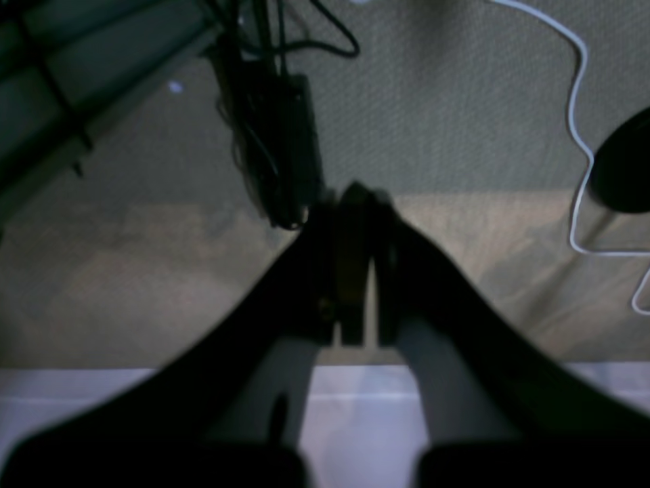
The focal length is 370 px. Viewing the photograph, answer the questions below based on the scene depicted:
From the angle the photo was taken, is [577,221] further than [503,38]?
Yes

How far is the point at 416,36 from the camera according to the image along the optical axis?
27.9 cm

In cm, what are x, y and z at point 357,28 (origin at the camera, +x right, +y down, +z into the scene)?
(2.6, -16.2, 27.8)

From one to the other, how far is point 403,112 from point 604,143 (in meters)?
0.198

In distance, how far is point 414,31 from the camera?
276 millimetres

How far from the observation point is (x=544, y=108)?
307 millimetres

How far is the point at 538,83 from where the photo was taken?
0.294 metres

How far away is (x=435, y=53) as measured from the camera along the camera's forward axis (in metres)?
0.285

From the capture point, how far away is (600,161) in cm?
33.4

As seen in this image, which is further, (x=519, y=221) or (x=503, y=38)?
(x=519, y=221)

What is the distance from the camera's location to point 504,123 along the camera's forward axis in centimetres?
31.8

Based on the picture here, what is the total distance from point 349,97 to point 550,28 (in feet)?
0.542

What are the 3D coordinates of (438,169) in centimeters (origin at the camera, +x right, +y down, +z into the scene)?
(11.1, -7.2, 35.0)

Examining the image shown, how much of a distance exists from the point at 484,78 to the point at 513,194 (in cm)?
12.6

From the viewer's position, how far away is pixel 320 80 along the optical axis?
0.999 feet

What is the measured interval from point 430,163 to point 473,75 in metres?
0.083

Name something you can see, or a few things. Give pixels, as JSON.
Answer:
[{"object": "white cable", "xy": [588, 169]}]
